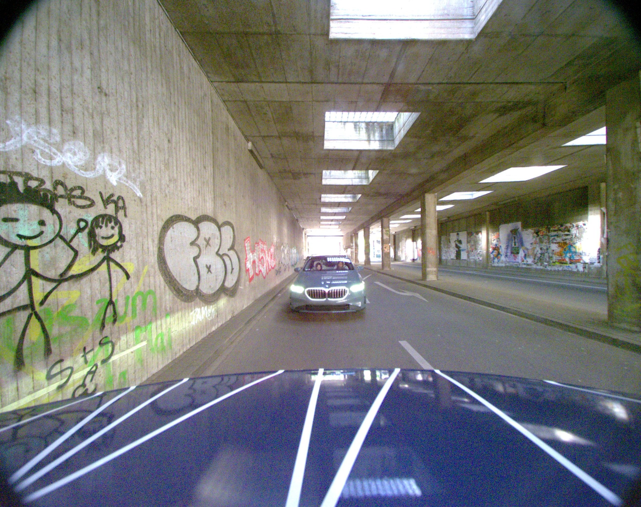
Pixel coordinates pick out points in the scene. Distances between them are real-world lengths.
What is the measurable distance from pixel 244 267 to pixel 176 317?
3113 mm

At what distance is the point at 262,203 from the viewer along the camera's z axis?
8.64 metres

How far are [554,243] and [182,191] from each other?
18.0 meters

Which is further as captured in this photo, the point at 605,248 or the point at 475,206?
the point at 475,206

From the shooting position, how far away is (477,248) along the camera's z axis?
19184 millimetres

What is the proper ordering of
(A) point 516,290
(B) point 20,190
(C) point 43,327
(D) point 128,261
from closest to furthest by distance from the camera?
(B) point 20,190
(C) point 43,327
(D) point 128,261
(A) point 516,290

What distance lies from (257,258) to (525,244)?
16.9 meters

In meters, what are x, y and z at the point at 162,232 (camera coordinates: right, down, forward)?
(-2.15, -0.32, 3.05)

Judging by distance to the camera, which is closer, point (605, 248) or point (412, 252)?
point (605, 248)

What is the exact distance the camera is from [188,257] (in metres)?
3.65

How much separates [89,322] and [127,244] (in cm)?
86

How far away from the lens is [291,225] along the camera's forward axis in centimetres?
1743

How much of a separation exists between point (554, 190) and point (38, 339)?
62.5 ft

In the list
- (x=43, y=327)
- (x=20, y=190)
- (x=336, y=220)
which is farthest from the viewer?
(x=336, y=220)

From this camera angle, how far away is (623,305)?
3.68 metres

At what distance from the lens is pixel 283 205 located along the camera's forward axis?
45.2 feet

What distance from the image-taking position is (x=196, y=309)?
385 cm

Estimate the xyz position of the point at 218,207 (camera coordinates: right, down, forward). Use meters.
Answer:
(-2.18, -1.02, 4.77)

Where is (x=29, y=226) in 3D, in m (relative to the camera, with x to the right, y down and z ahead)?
(-2.16, -0.22, 1.66)

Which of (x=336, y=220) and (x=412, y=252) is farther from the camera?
(x=412, y=252)

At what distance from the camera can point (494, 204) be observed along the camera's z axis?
54.9 feet

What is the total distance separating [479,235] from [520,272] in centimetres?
479

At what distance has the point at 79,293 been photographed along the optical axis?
200 centimetres
